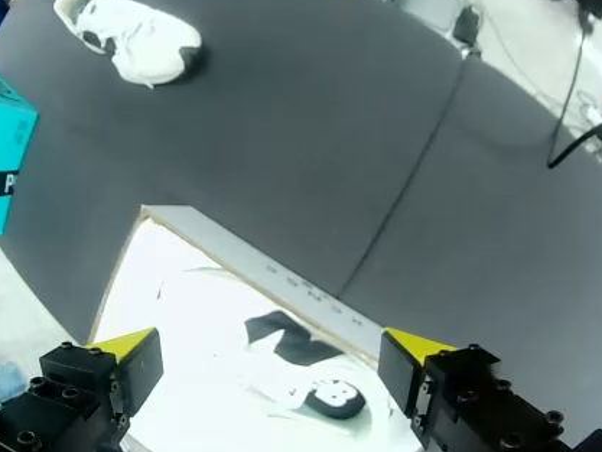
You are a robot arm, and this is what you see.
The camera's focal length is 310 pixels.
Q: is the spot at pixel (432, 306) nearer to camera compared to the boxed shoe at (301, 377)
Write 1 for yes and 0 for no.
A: 0
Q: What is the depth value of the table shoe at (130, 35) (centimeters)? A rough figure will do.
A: That's 28 cm.
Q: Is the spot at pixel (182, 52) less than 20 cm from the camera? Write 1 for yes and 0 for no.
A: 0
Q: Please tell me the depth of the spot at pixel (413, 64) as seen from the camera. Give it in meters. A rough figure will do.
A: 0.32 m.
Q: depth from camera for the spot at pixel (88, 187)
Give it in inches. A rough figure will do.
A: The spot at pixel (88, 187) sits about 15 in away.
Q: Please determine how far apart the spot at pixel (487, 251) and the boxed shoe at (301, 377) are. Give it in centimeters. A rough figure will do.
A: I get 26 cm.
